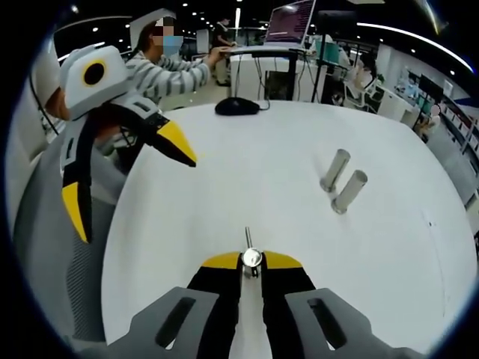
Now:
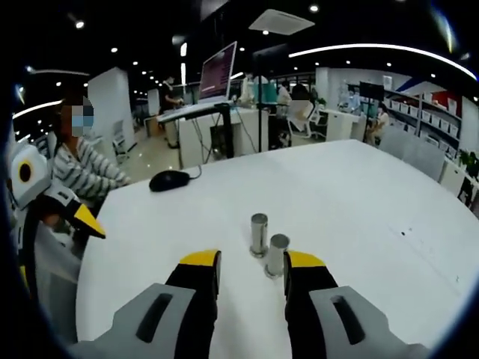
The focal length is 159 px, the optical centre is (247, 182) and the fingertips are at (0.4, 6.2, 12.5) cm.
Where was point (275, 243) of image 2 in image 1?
[358, 176]
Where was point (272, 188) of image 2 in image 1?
[338, 137]
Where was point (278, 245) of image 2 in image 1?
[360, 178]
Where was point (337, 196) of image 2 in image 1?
[390, 165]
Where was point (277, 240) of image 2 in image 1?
[358, 174]
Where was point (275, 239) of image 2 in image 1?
[358, 173]
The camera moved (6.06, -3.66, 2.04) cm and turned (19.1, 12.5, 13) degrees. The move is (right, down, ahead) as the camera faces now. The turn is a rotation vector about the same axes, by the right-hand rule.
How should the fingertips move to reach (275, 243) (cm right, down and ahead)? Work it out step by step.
Same point in image 1: (358, 176)
Lens distortion: too large to triangulate
Estimated depth ≈ 14.4 cm
Right of the camera ≈ 2.8 cm
Down from the camera ≈ 5.8 cm
Offset = (right, down, depth) − fingertips = (2.8, 5.8, 14.4) − (0.4, 6.2, 12.5) = (2.4, -0.4, 1.9) cm
Would closing now pinch that exact spot? no
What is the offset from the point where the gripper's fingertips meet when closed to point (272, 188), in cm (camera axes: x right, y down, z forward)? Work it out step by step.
Same point in image 1: (338, 137)
Lens distortion: too large to triangulate
Estimated depth ≈ 34.7 cm
Right of the camera ≈ 5.6 cm
Down from the camera ≈ 1.1 cm
Offset = (right, down, depth) − fingertips = (5.6, 1.1, 34.7) − (0.4, 6.2, 12.5) = (5.2, -5.1, 22.2) cm
Would closing now pinch that exact spot? no
